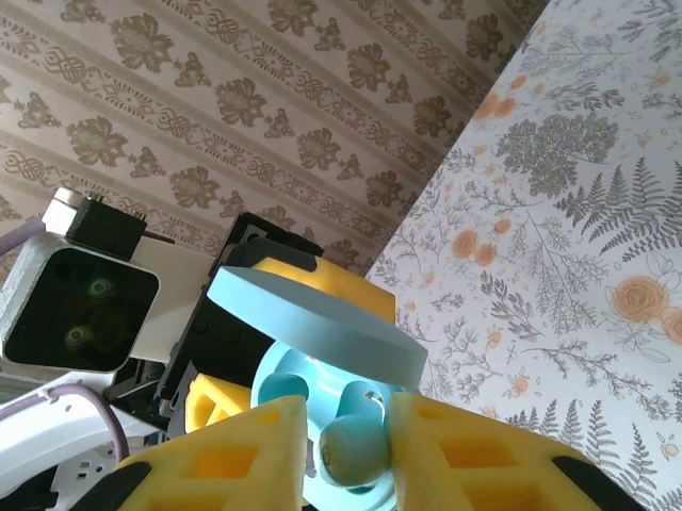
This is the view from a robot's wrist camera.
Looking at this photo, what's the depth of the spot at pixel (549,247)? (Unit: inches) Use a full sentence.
The estimated depth of the spot at pixel (549,247) from the camera is 17.2 in.
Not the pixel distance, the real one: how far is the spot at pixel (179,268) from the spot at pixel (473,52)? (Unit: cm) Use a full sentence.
As the crow flies, the spot at pixel (179,268) to the spot at pixel (473,52) is 64.6 cm.
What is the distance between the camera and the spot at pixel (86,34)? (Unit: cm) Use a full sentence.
Seen from the camera, the spot at pixel (86,34) lies at a depth of 49.6 cm.
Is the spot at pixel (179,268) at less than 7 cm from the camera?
No.
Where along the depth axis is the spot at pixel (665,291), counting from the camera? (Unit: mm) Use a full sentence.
In camera coordinates, the spot at pixel (665,291) has a depth of 336 mm.
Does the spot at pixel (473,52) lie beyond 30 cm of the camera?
Yes.
